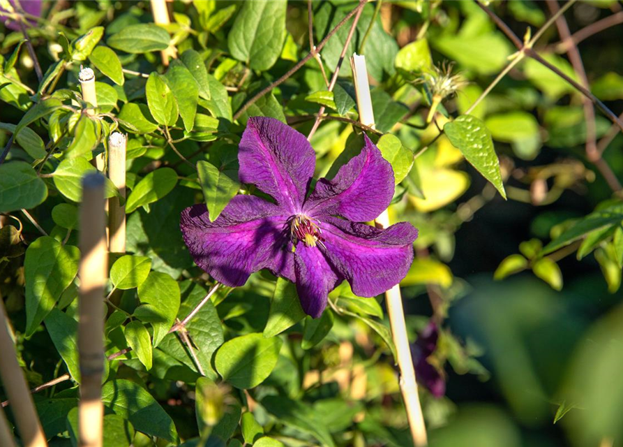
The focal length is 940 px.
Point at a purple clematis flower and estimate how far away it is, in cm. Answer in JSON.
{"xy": [303, 221], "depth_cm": 56.7}
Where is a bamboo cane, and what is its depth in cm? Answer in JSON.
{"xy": [121, 185], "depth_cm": 54.0}
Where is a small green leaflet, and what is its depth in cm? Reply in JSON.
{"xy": [47, 277], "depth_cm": 51.5}
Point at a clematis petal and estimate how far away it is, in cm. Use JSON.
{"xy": [238, 240], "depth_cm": 55.4}
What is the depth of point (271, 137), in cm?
53.6
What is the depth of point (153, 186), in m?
0.558
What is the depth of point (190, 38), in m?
0.690
